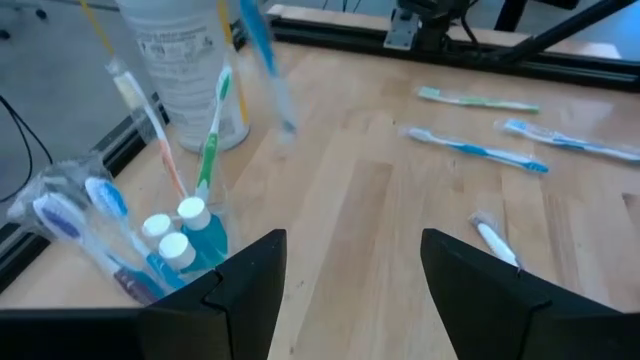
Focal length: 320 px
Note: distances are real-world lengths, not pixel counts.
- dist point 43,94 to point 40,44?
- 0.781 m
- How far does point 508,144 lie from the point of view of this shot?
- 0.458 m
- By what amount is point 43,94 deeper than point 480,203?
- 1.686 m
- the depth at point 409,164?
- 0.434 m
